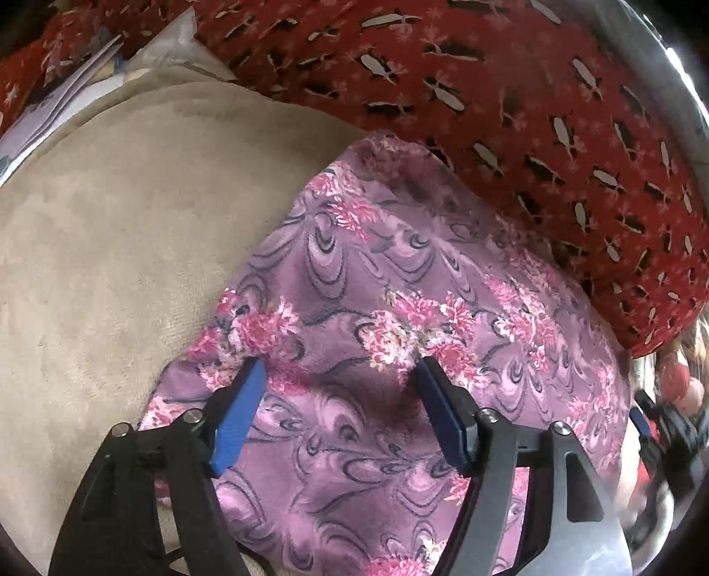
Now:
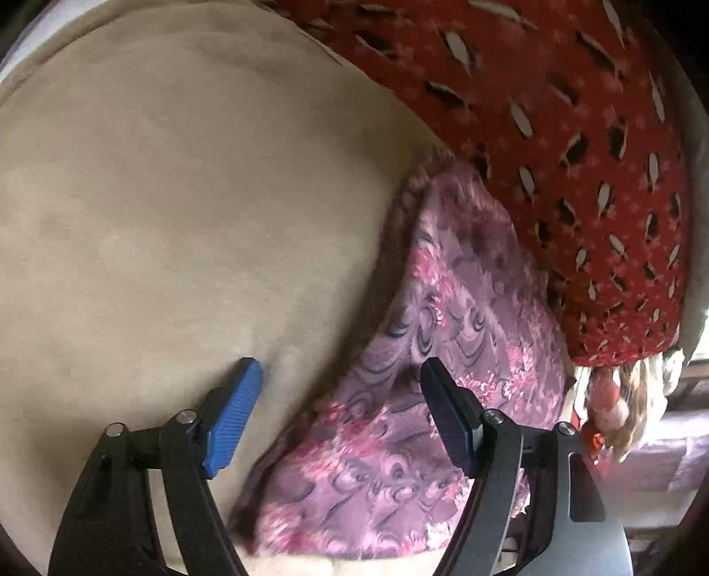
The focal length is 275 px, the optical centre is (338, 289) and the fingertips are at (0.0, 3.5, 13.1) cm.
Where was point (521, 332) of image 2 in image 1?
[512, 275]
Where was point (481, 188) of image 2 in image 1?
[398, 143]
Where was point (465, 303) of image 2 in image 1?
[396, 226]
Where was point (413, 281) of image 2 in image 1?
[303, 190]
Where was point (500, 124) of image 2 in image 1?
[434, 111]
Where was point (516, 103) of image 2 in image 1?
[437, 85]
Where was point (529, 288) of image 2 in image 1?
[510, 236]
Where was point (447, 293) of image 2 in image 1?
[369, 217]
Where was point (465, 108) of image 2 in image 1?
[402, 112]
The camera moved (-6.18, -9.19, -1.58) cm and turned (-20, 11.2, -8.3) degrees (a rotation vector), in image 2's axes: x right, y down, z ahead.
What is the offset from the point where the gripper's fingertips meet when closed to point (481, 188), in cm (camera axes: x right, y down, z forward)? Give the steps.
In image 1: (398, 143)
Lens distortion: noticeable, but triangulation still works here
Corrected for the turn = (398, 143) rotated by (20, -11.2, 8.3) degrees = (386, 5)
Disparity in y = 5 − 188 = -183 px
Pixels from centre = 5 − 289 = -284 px
Depth = (focal length × move down − pixels from centre × move ahead) ÷ disparity = (275 × (-9.19) − (-284) × (-1.58)) ÷ (-183) = (-2527.25 − 448.72) ÷ (-183) = -2975.97 ÷ (-183) = 16.3 cm
Right of the camera ≈ 10.0 cm
Down from the camera ≈ -7.1 cm
From the fingertips = (right, down, depth) − fingertips = (10.0, -7.1, 16.3) − (0.0, 3.5, 13.1) = (10.0, -10.6, 3.2) cm
Between the fingers? no
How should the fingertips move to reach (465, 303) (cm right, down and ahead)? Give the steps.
In image 1: (396, 226)
Lens distortion: small
Corrected for the turn = (396, 226) rotated by (20, -11.2, 8.3) degrees = (363, 122)
Disparity in y = 122 − 303 = -181 px
Pixels from centre = 122 − 289 = -167 px
Depth = (focal length × move down − pixels from centre × move ahead) ÷ disparity = (275 × (-9.19) − (-167) × (-1.58)) ÷ (-181) = (-2527.25 − 263.86) ÷ (-181) = -2791.11 ÷ (-181) = 15.4 cm
Right of the camera ≈ 7.8 cm
Down from the camera ≈ 0.8 cm
From the fingertips = (right, down, depth) − fingertips = (7.8, 0.8, 15.4) − (0.0, 3.5, 13.1) = (7.8, -2.7, 2.3) cm
Between the fingers? no
